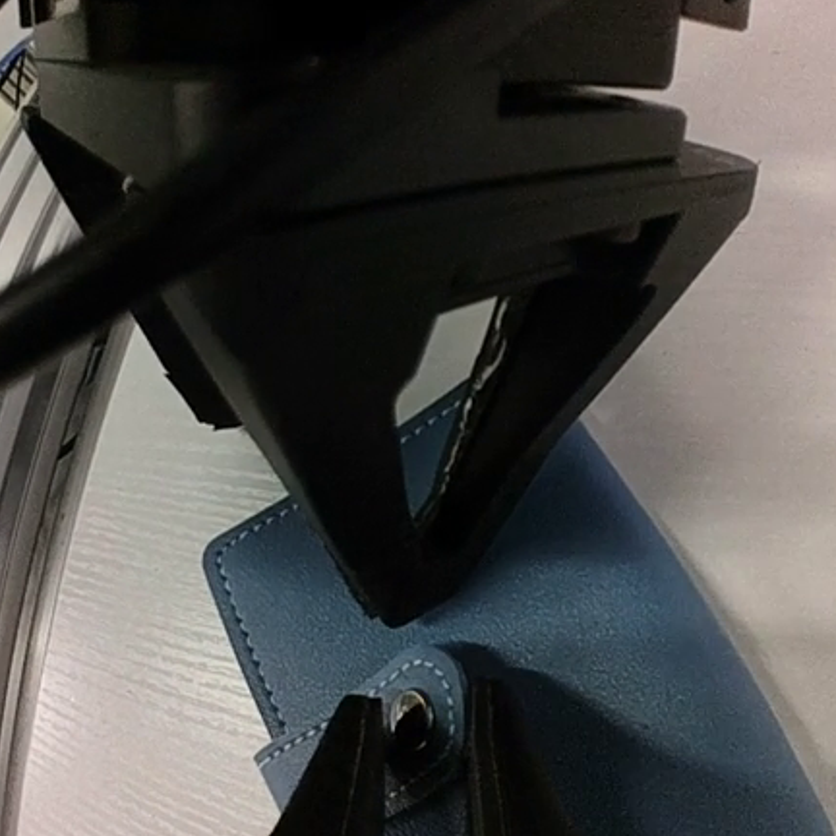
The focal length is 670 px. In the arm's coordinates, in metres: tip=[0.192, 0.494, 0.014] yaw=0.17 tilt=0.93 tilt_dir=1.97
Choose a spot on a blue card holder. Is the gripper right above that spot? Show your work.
Blue card holder: at (662, 747)
Spot straight below the gripper: (409, 721)
Offset right in the picture ~ 0.038 m
Offset up in the picture ~ -0.007 m
Picture right, in the arm's axes = (cos(yaw), sin(yaw)) = (cos(0.17), sin(0.17)) = (0.986, 0.169)
Picture up, in the arm's axes = (-sin(yaw), cos(yaw)) = (-0.169, 0.986)
Move = offset right * picture right + offset up * picture up = 0.038 * (0.986, 0.169) + (-0.007) * (-0.169, 0.986) = (0.039, 0.000) m
Goal = tip + move = (0.192, 0.494) + (0.039, 0.000) = (0.231, 0.494) m
Length of the move = sqrt(0.039**2 + 0.000**2) = 0.039 m
Lined up (within 0.02 m)? 0.039 >= 0.02, so no
